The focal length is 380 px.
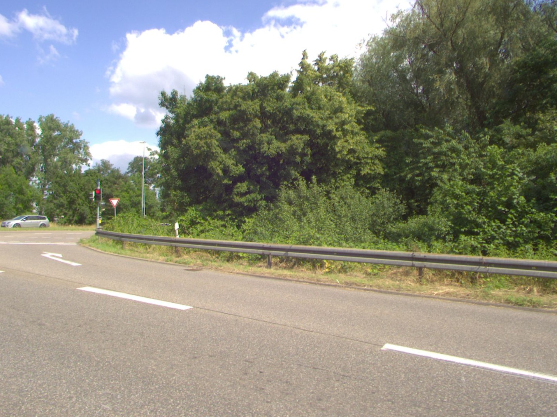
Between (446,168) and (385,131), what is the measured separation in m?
4.25

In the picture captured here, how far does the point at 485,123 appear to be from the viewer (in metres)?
20.0

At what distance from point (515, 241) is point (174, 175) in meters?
22.3

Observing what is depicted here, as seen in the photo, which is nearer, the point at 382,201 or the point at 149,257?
the point at 149,257

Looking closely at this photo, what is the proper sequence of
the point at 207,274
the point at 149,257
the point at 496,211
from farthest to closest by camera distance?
the point at 149,257 > the point at 496,211 > the point at 207,274

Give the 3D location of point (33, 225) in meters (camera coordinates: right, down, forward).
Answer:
(-25.40, 1.65, 38.50)

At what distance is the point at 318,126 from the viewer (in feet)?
79.5

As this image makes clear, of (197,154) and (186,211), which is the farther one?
(186,211)

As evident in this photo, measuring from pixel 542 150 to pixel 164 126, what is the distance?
26.2m

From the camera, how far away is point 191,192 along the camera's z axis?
2811 centimetres

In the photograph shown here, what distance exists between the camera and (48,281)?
793cm

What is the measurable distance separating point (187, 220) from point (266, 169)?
17.6 feet

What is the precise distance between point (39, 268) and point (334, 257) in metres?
7.66

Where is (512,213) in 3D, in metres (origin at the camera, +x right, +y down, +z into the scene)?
(6.42, 0.12, 10.82)

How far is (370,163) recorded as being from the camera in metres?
23.9

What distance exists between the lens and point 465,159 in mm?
18036

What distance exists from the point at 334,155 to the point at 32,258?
1694 cm

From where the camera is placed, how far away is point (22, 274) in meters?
8.74

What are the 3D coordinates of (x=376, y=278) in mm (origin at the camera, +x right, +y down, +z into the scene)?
(2285, 1565, 9027)

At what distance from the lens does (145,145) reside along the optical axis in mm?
36477

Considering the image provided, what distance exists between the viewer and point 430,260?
27.1 ft

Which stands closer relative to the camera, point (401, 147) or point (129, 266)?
point (129, 266)

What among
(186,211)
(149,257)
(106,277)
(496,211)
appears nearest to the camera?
(106,277)
